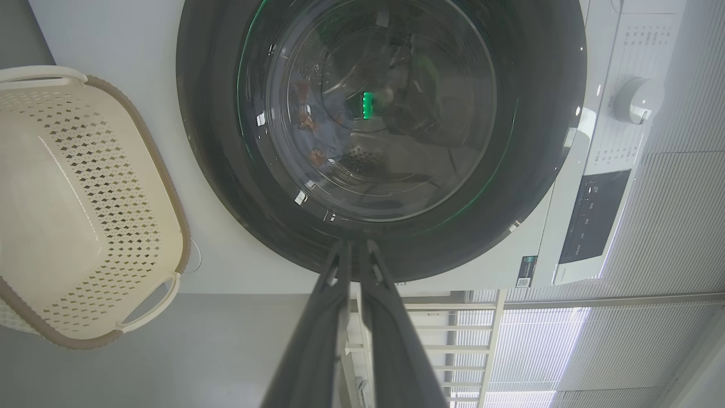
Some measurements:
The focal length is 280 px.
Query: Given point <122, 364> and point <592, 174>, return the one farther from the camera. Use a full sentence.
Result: Given point <122, 364> and point <592, 174>, the farther one from the lens is point <122, 364>.
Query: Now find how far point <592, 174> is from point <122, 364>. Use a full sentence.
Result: The straight-line distance between point <122, 364> and point <592, 174> is 31.9 inches.
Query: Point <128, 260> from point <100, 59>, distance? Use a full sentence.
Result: Point <100, 59> lies at a distance from point <128, 260> of about 11.7 inches.
